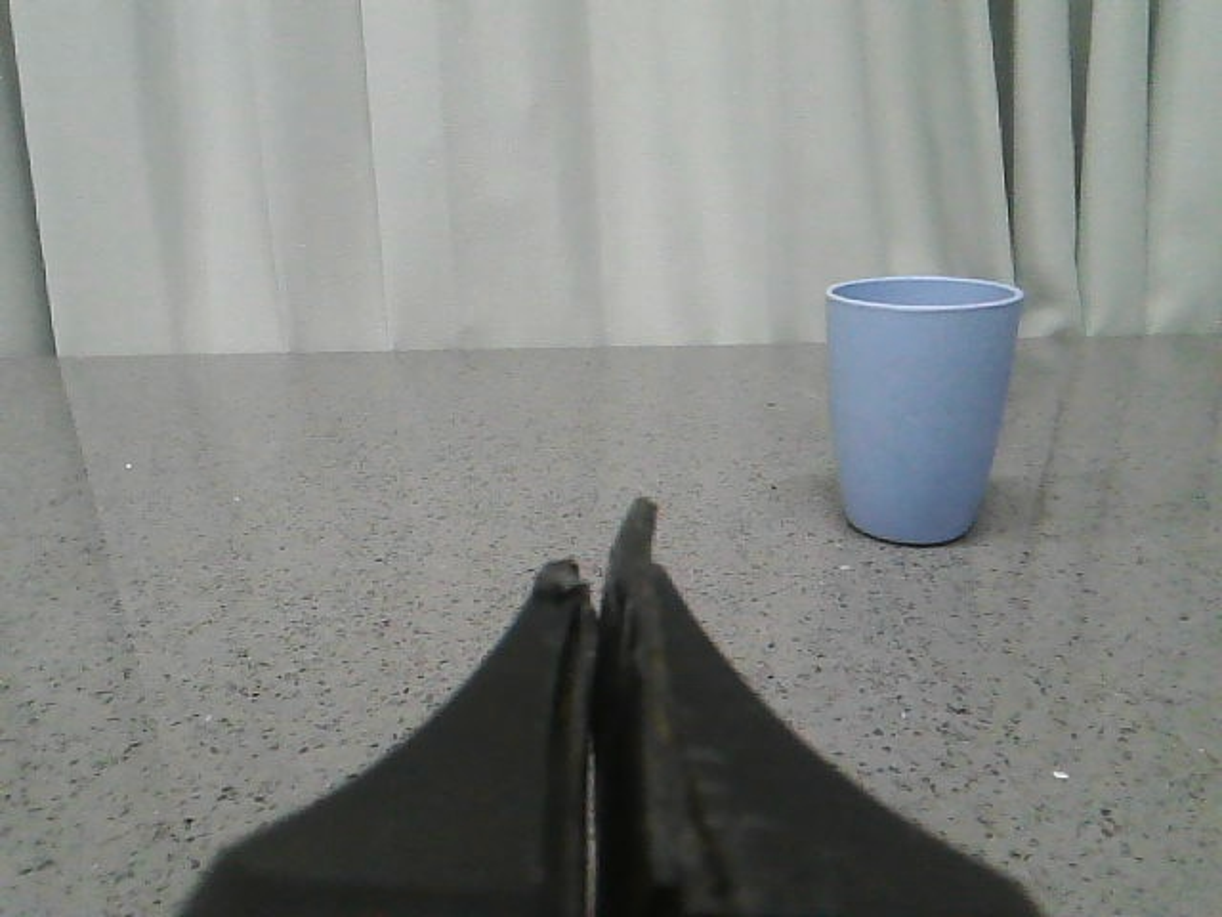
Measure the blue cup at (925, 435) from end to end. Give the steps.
Physical size: about 12.3 cm
Edge pixels: (925, 276), (925, 545)
Apparent size = 545 - 276 = 269 px
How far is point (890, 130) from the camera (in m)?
0.751
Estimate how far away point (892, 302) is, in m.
0.432
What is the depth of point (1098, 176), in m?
0.756
